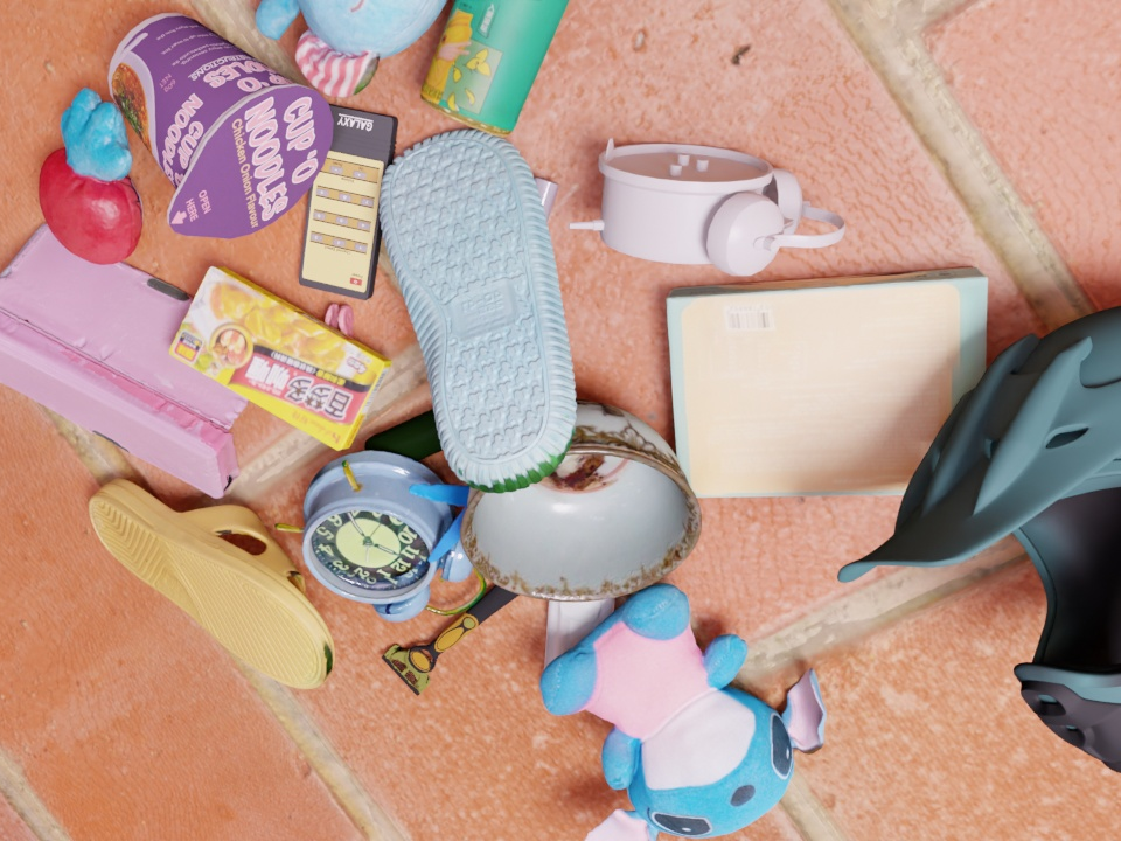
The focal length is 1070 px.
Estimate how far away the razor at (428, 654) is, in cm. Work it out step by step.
Edge pixels: (404, 683), (500, 587)
Real size parallel to the image plane ≈ 10.9 cm
Apparent size = sqrt((500 - 404)^2 + (683 - 587)^2) = 136 px
Distance = focal length * real size / apparent size = 1070 * 10.9 / 136 = 85.8 cm
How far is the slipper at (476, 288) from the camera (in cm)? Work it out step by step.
Edge pixels: (437, 134), (536, 483)
Real size parallel to the image plane ≈ 23.8 cm
Apparent size = sqrt((536 - 437)^2 + (483 - 134)^2) = 363 px
Distance = focal length * real size / apparent size = 1070 * 23.8 / 363 = 70.2 cm
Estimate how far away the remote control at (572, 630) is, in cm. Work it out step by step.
Edge pixels: (547, 606), (616, 606)
Real size parallel to the image plane ≈ 5.3 cm
Apparent size = 616 - 547 = 69 px
Distance = focal length * real size / apparent size = 1070 * 5.3 / 69 = 82.2 cm
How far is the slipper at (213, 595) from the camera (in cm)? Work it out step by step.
Edge pixels: (101, 486), (329, 672)
Real size parallel to the image plane ≈ 23.7 cm
Apparent size = sqrt((329 - 101)^2 + (672 - 486)^2) = 294 px
Distance = focal length * real size / apparent size = 1070 * 23.7 / 294 = 86.3 cm
